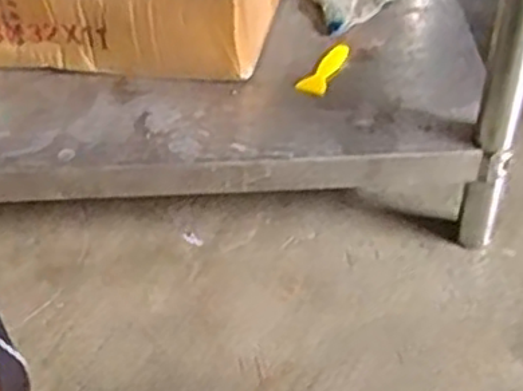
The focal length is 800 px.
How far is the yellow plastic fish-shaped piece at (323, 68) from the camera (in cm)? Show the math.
Edges: (348, 46), (302, 93)
Physical size ~ 8.4 cm
Size in pixels = sqrt((348 - 302)**2 + (93 - 46)**2) = 66 px
Distance = focal length * physical size / size in pixels = 800 * 8.4 / 66 = 101.8 cm
